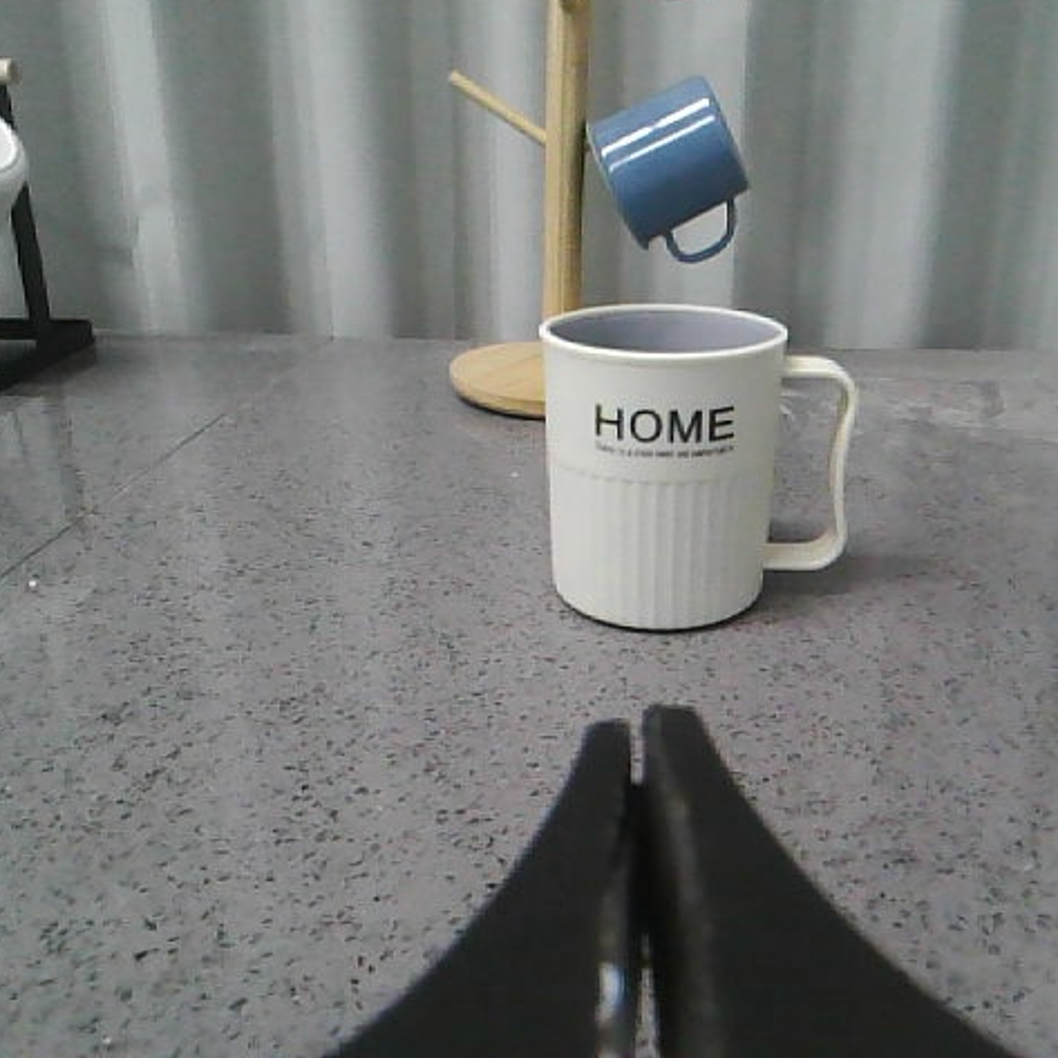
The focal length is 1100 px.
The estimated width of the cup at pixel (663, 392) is 4.1 inches.
